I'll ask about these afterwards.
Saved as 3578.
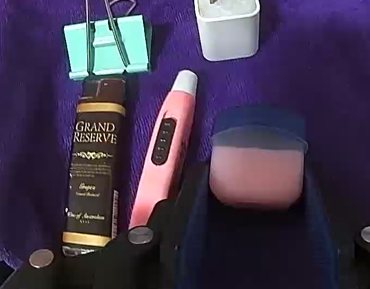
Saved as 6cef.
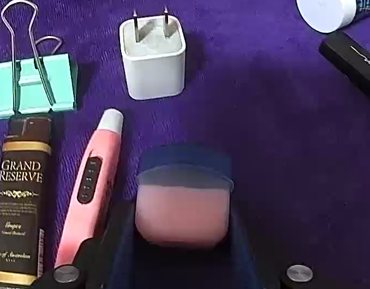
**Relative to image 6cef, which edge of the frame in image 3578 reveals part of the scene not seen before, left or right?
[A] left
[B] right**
[A]

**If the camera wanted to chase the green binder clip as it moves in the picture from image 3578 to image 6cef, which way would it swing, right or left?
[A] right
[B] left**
[B]

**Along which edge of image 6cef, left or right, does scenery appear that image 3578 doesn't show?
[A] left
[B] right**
[B]

